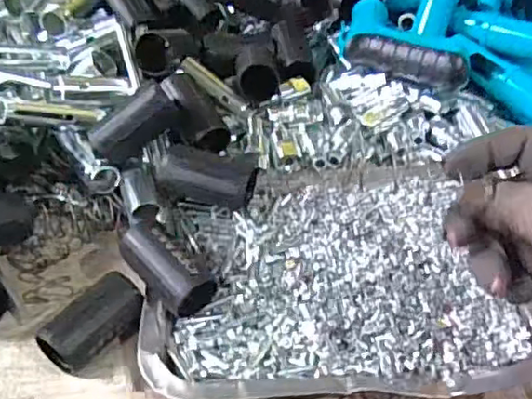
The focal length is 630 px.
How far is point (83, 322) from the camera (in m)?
0.37
